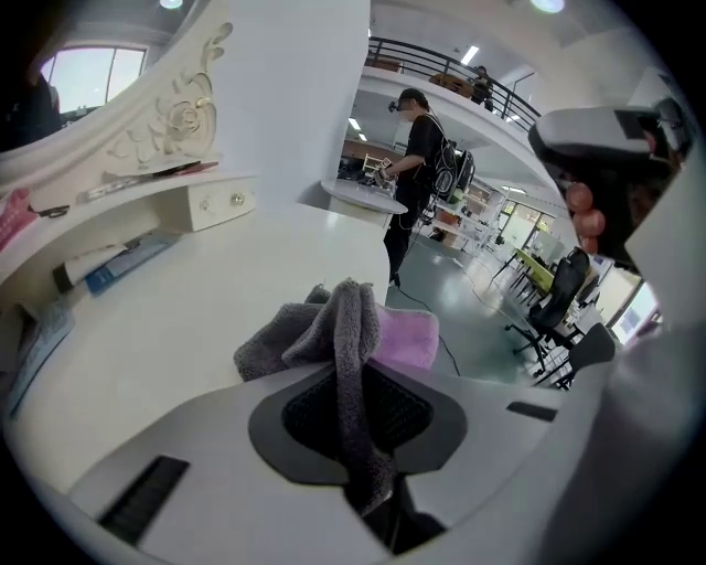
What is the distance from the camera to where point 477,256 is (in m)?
3.57

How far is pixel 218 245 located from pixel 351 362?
0.759 feet

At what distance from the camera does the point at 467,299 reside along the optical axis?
1.94 metres

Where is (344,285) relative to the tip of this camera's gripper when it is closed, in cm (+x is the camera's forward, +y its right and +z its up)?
(0.1, -1.3, 5.0)

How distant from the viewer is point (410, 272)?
2091 millimetres

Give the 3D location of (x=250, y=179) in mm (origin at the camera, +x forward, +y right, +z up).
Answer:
(273, -202, 203)

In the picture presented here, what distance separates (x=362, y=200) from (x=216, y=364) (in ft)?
2.76

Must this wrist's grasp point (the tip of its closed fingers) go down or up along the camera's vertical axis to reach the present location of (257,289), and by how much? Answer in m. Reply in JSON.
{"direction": "up", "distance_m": 0.044}

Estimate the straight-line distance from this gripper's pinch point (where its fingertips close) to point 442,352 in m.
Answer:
1.45

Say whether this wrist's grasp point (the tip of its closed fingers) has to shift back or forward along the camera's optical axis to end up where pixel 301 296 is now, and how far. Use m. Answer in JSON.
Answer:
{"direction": "forward", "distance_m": 0.056}

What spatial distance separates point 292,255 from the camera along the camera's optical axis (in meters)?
0.22

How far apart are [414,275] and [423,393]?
2.14 m

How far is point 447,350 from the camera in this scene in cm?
125.1

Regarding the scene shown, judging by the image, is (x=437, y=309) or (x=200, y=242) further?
(x=437, y=309)

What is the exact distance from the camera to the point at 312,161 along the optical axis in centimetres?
81.7

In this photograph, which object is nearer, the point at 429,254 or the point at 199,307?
the point at 199,307

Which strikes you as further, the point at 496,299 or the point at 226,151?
the point at 496,299

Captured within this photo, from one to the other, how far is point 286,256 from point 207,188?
174mm

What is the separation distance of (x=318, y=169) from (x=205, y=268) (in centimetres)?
104.5

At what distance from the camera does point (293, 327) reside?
114mm

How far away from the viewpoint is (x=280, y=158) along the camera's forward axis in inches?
20.93

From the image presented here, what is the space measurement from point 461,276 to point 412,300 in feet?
4.77

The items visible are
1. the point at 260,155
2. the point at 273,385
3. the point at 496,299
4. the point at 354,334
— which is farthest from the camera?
the point at 496,299

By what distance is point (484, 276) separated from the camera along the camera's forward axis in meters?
2.80

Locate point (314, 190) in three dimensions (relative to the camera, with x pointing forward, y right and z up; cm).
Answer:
(101.4, -24.8, 60.1)

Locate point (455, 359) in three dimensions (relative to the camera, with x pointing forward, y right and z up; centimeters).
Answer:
(119.2, 85.8, -65.6)

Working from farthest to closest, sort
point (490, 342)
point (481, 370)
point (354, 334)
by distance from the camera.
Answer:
point (490, 342)
point (481, 370)
point (354, 334)
